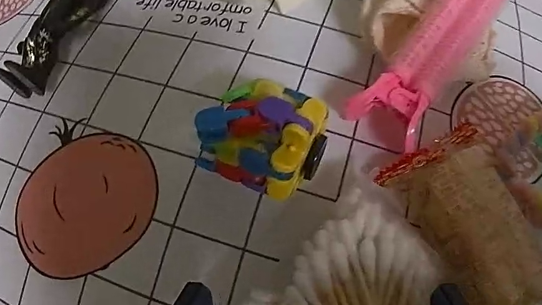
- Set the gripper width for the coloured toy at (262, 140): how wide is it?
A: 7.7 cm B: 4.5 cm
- B
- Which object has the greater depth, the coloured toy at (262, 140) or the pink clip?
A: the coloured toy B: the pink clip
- B
